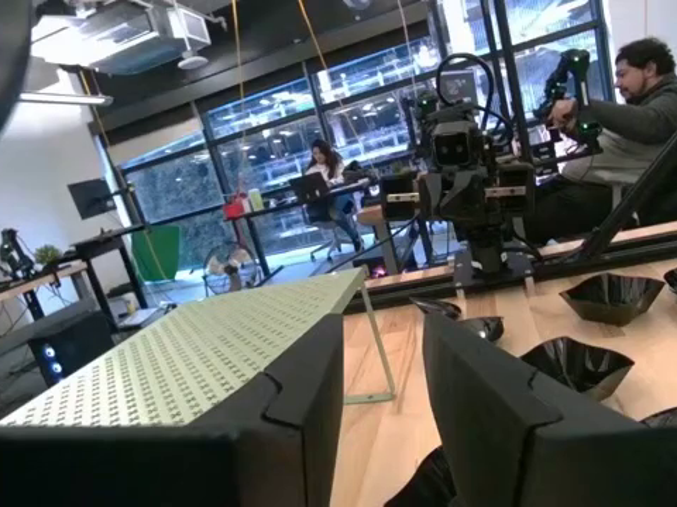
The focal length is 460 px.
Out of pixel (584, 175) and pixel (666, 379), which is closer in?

Pixel (666, 379)

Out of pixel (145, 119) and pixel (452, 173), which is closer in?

Pixel (452, 173)

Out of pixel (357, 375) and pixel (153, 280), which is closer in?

Pixel (357, 375)

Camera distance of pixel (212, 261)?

About 4.55 meters

